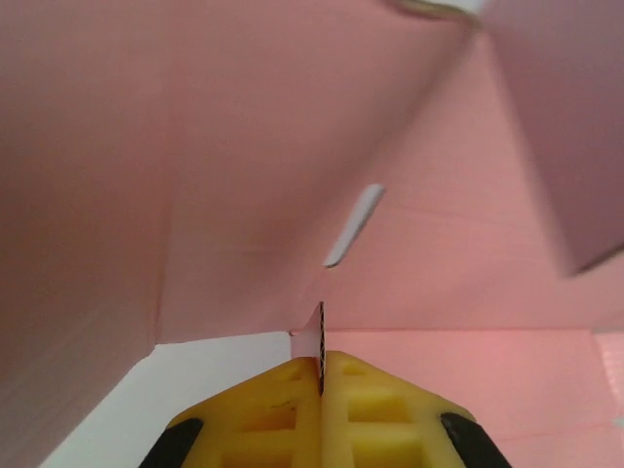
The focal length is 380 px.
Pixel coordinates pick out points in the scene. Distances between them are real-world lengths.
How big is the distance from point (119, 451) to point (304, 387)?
260 mm

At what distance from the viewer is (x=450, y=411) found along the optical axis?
0.064 m

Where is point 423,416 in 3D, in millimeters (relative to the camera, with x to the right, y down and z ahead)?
(19, 30, 63)

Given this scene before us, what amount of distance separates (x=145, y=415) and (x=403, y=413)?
262 mm

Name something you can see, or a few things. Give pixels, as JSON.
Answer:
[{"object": "paper box", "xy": [244, 146]}]

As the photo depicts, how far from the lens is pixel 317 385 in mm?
74

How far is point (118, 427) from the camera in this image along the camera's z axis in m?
0.271

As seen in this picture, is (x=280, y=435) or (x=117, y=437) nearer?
(x=280, y=435)

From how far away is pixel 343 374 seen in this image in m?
0.079

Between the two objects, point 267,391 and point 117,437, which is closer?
point 267,391

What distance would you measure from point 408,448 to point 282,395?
0.025m

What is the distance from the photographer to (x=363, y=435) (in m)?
0.059

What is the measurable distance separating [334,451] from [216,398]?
26 mm

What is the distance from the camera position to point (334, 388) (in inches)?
2.85

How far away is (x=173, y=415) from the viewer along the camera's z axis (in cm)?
26.6

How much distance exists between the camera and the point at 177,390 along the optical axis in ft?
0.905

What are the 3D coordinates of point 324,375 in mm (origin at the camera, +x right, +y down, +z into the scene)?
(3, 29, 78)
